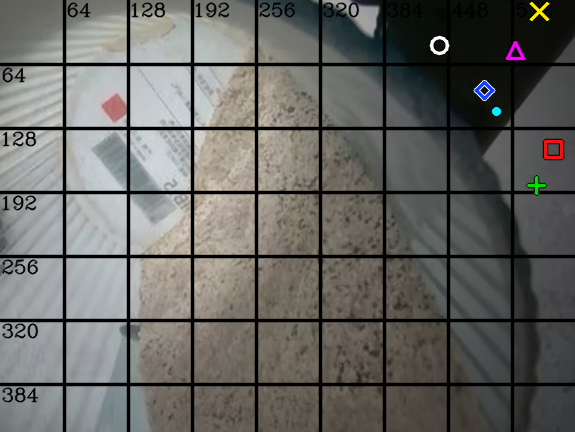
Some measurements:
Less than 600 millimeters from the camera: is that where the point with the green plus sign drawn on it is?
Yes

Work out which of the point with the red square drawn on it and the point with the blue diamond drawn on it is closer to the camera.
point with the blue diamond drawn on it

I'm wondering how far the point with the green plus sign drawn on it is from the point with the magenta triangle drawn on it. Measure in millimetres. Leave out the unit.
325

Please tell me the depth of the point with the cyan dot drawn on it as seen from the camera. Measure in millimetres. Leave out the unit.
85

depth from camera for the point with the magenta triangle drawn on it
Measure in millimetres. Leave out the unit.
78

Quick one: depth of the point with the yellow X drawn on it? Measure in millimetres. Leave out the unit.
74

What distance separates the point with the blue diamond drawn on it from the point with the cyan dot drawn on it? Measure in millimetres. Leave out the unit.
4

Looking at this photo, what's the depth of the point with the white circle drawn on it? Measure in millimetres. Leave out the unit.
79

